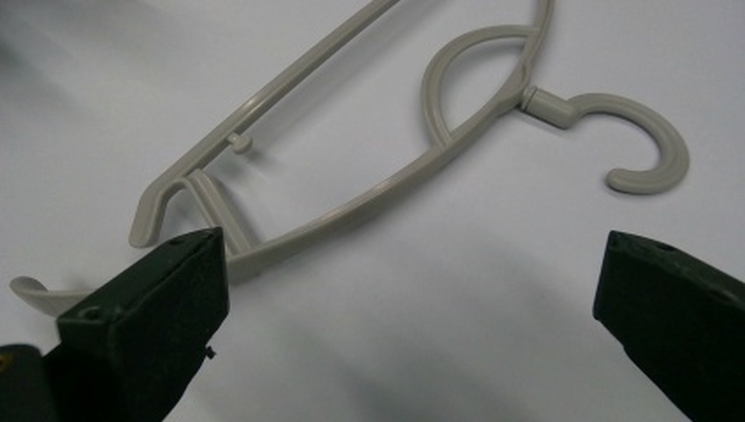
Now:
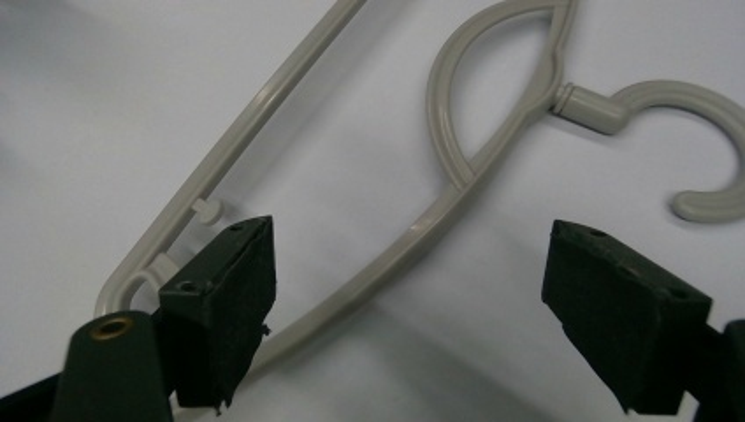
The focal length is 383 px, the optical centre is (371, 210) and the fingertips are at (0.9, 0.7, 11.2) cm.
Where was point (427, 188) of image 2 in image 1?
[416, 149]
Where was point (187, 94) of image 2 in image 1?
[225, 68]
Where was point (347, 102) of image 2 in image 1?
[357, 87]
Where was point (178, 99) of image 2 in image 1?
[217, 71]
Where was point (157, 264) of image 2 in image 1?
[196, 175]
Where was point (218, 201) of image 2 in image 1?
[249, 138]
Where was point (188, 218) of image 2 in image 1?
[223, 147]
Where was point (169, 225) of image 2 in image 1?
[206, 150]
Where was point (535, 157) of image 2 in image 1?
[502, 138]
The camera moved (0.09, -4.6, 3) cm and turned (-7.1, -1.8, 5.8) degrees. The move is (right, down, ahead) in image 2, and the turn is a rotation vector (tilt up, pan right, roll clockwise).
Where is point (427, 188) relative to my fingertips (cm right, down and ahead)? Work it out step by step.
In image 1: (416, 149)
Lens distortion: small
With the camera's turn undone = (416, 149) rotated by (7.1, 1.8, -5.8) degrees = (421, 94)
Parallax in y = 94 - 188 = -94 px
Pixels from centre = 94 - 210 = -116 px
Depth = (focal length * move down - pixels from centre * move ahead) / parallax = (383 * (-4.6) - (-116) * 3) / (-94) = (-1761.8 - (-348)) / (-94) = -1413.8 / (-94) = 15.0 cm
Right of the camera = (x - centre x) * depth / focal length = (427 - 371) * 15.0 / 383 = 2.2 cm
Down from the camera = (y - centre y) * depth / focal length = (188 - 210) * 15.0 / 383 = -0.9 cm
Offset = (right, down, depth) - fingertips = (2.2, -0.9, 15.0) - (0.9, 0.7, 11.2) = (1.3, -1.6, 3.8) cm
Is that point where the fingertips would close? no
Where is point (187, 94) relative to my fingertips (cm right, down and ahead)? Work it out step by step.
In image 1: (225, 68)
Lens distortion: small
With the camera's turn undone = (225, 68) rotated by (7.1, 1.8, -5.8) degrees = (215, 29)
Parallax in y = 29 - 94 = -65 px
Pixels from centre = 29 - 210 = -181 px
Depth = (focal length * move down - pixels from centre * move ahead) / parallax = (383 * (-4.6) - (-181) * 3) / (-65) = (-1761.8 - (-543)) / (-65) = -1218.8 / (-65) = 18.8 cm
Right of the camera = (x - centre x) * depth / focal length = (187 - 371) * 18.8 / 383 = -9.0 cm
Down from the camera = (y - centre y) * depth / focal length = (94 - 210) * 18.8 / 383 = -5.7 cm
Offset = (right, down, depth) - fingertips = (-9.0, -5.7, 18.8) - (0.9, 0.7, 11.2) = (-9.9, -6.4, 7.6) cm
Is that point where the fingertips would close? no
